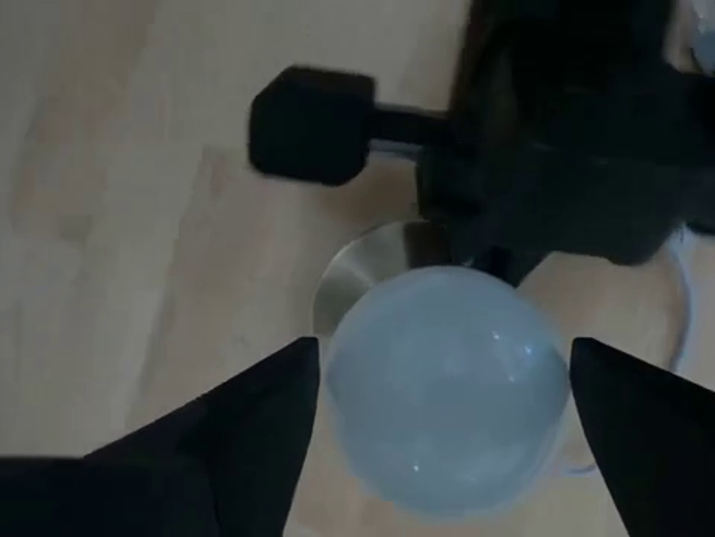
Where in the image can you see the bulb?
[446,391]

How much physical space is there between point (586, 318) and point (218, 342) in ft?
0.63

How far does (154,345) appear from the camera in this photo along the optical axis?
0.838ft

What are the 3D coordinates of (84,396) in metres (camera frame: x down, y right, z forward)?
(0.065, -0.139, 0.258)

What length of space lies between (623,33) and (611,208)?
5.3cm

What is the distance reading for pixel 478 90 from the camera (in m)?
0.15

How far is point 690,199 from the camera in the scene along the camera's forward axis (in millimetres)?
107

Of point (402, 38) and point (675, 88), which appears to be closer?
point (675, 88)

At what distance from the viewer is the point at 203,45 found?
0.818ft

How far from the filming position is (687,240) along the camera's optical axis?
0.788 ft

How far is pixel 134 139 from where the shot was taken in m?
0.25

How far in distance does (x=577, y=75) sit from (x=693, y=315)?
0.19 metres

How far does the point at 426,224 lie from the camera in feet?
0.80

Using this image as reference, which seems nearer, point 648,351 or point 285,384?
point 285,384

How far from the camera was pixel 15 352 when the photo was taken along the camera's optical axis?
0.26m

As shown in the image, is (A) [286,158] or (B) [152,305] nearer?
(A) [286,158]

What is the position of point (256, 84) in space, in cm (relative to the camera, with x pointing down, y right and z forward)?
(-9.3, -5.0, 24.8)
